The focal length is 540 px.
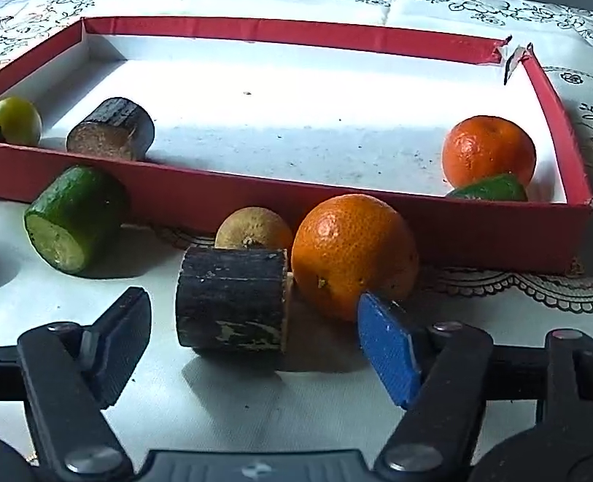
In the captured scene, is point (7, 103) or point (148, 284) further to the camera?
point (7, 103)

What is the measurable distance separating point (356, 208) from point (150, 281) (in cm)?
8.3

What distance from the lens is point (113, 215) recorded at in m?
0.21

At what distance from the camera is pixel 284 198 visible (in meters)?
0.20

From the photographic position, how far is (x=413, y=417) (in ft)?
0.23

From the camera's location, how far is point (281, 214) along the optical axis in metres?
0.20

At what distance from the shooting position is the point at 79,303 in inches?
7.54

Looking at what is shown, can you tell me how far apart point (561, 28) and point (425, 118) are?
29.2 centimetres

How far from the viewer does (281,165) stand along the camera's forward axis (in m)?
0.27

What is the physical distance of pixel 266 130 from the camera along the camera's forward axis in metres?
0.29

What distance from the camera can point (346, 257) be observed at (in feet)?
0.56

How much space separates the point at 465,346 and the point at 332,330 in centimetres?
9.9

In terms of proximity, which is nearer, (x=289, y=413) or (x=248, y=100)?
(x=289, y=413)

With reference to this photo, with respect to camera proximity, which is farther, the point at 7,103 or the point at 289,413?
the point at 7,103

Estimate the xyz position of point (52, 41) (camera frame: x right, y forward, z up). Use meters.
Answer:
(-0.164, 0.325, 0.132)

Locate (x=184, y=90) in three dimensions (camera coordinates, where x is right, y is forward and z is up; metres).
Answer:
(-0.070, 0.326, 0.093)

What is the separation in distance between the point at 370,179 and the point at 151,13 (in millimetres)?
326

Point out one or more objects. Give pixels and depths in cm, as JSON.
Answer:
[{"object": "dark log", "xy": [235, 300], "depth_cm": 16.0}, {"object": "red box", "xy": [253, 194], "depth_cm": 20.1}]
